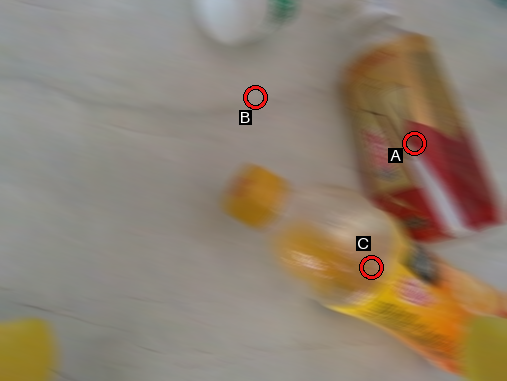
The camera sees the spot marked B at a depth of 27.1 cm.
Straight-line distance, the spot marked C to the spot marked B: 13.4 cm.
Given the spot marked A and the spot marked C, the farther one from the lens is the spot marked A.
